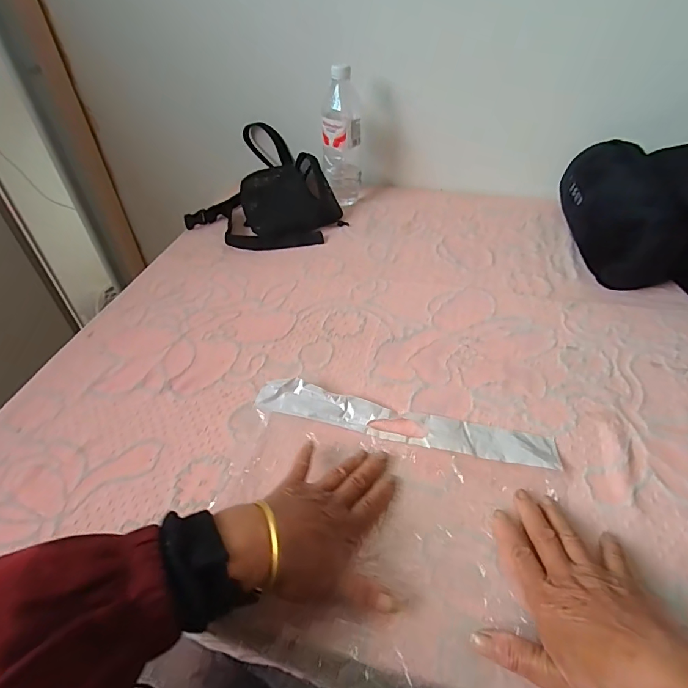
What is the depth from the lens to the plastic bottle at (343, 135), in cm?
77.4
